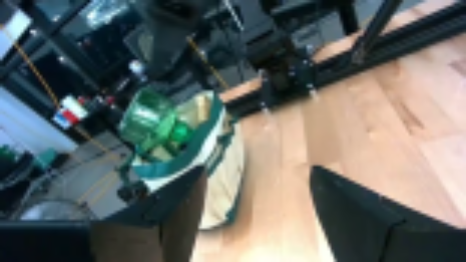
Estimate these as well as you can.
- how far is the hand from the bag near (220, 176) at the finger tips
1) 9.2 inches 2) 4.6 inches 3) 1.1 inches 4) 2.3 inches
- 1
